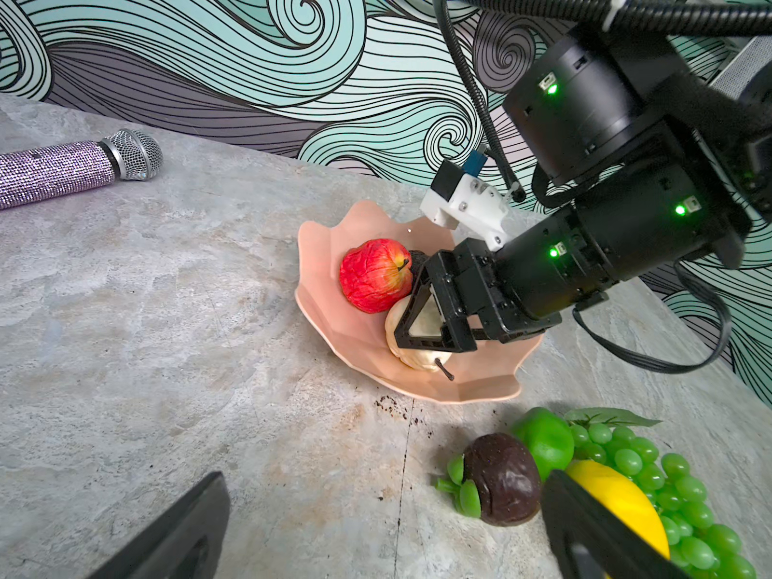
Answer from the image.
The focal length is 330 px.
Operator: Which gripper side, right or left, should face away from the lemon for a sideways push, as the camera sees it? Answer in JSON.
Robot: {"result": "left"}
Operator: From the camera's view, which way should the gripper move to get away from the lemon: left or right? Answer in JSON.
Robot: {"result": "left"}
